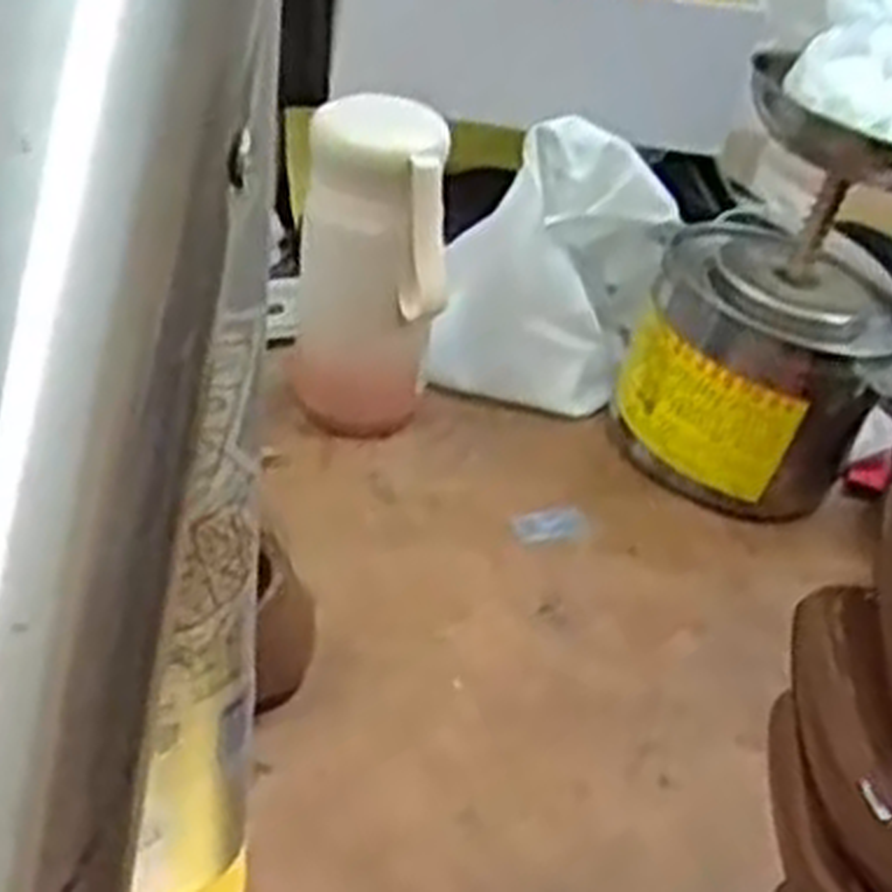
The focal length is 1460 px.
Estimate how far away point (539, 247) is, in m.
0.799
